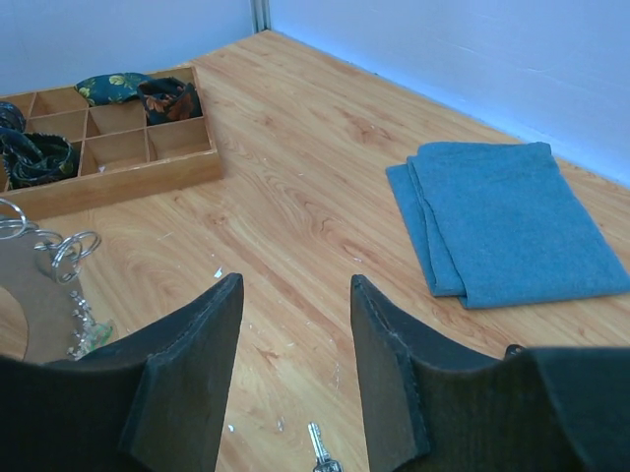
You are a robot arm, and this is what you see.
gap fingertips the key: 232 millimeters
